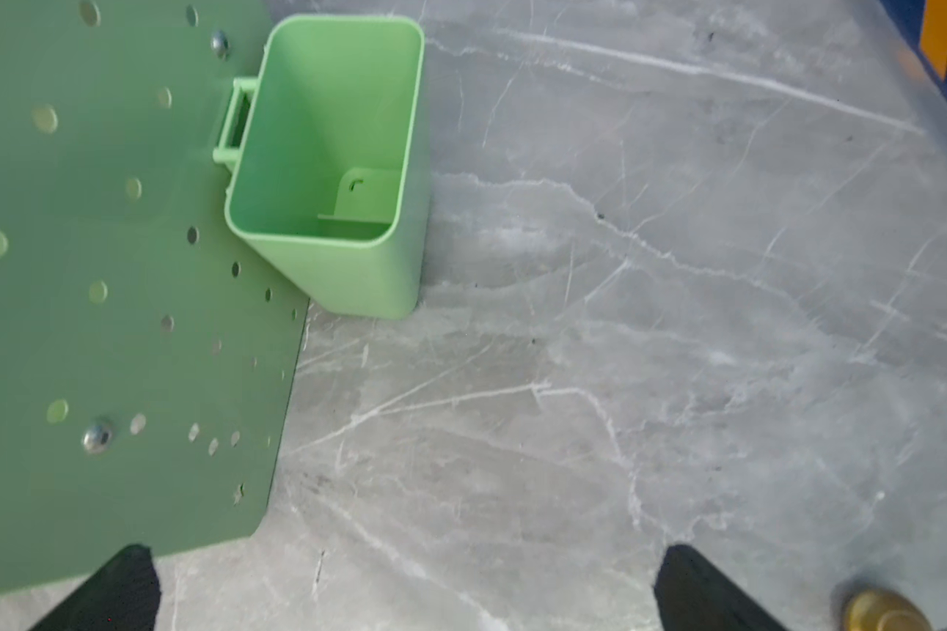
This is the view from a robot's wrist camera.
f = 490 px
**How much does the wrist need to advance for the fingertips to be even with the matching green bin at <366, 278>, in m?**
The matching green bin at <366, 278> is 0.112 metres ahead.

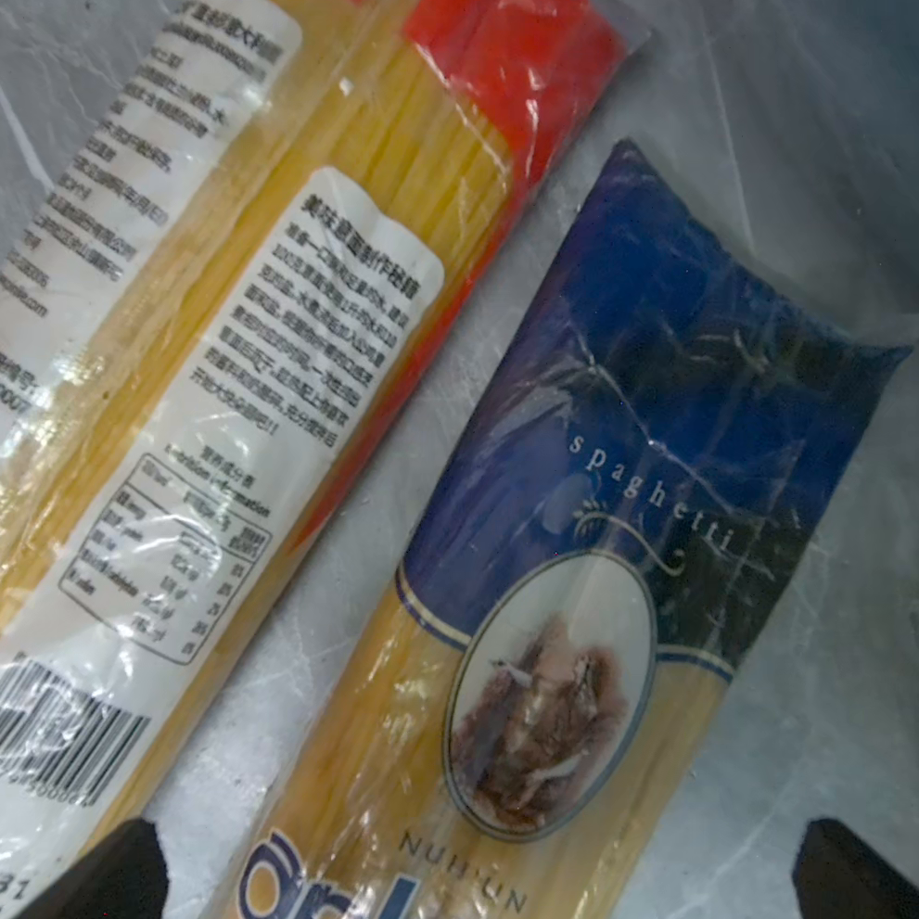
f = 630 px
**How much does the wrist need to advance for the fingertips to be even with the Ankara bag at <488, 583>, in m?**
The Ankara bag at <488, 583> is 0.042 metres ahead.

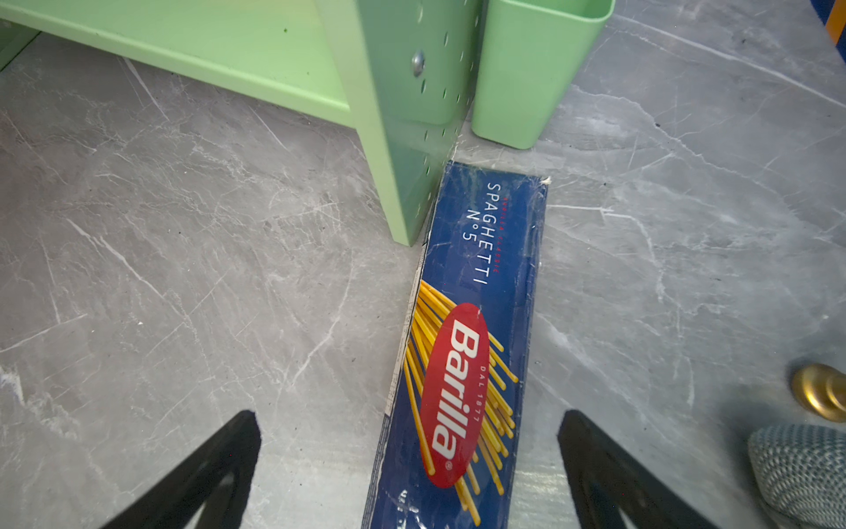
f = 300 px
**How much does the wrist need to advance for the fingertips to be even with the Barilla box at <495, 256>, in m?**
The Barilla box at <495, 256> is 0.099 metres ahead.

